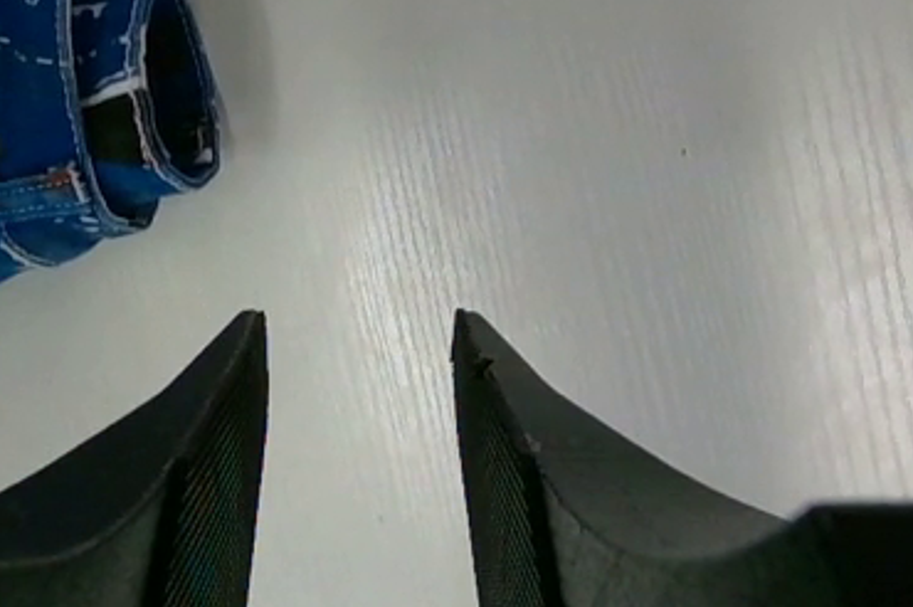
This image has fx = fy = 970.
(1) Sideways adjustment for the fabric at (x=35, y=85)? Give it in millimetres.
Solution: Left by 89mm.
(2) After going 80mm forward, am I still short of the fabric at (x=35, y=85)? Return a boolean.
Solution: True
